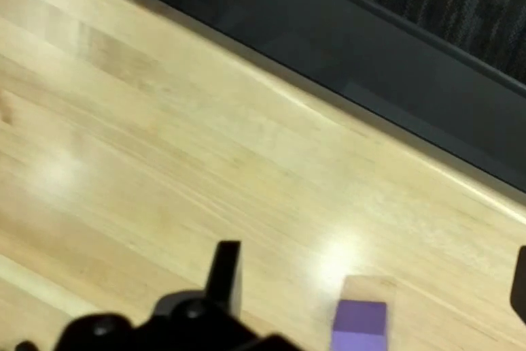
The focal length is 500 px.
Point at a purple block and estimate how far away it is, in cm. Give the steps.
Pixel: (359, 338)
Edges: (331, 342), (386, 340)
Size in pixels = √((386 - 331)² + (342 - 340)²) = 55 px
Physical size ≈ 3.8 cm
Depth = focal length × physical size / size in pixels = 500 × 3.8 / 55 = 34.5 cm
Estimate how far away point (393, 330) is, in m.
0.383
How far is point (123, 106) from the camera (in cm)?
36.2
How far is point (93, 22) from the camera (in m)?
0.341
